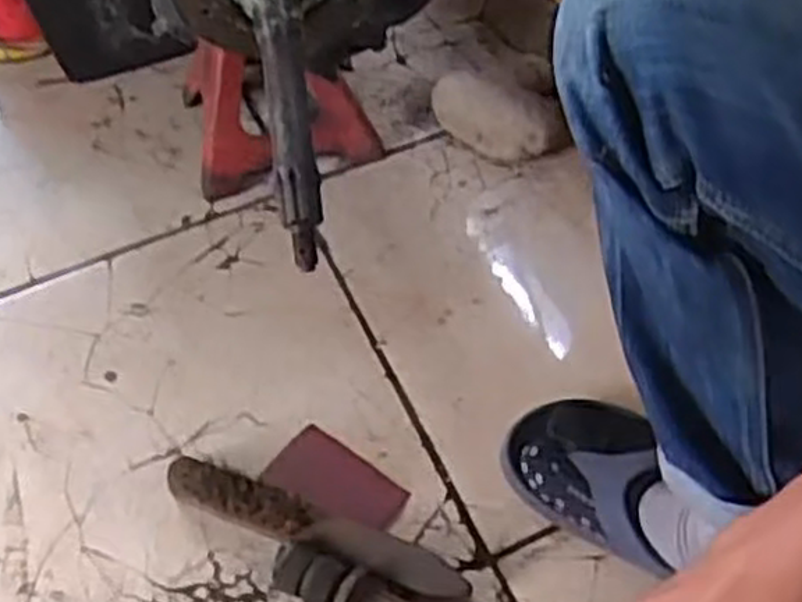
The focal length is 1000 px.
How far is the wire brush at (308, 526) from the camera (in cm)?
72.2
